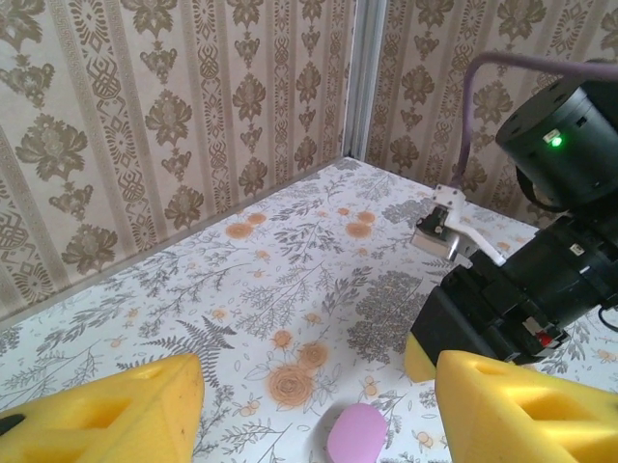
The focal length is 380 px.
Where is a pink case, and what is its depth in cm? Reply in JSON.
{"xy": [357, 436], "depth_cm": 30.3}
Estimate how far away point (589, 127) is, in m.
0.20
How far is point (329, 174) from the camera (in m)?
0.73
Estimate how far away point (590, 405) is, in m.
0.06
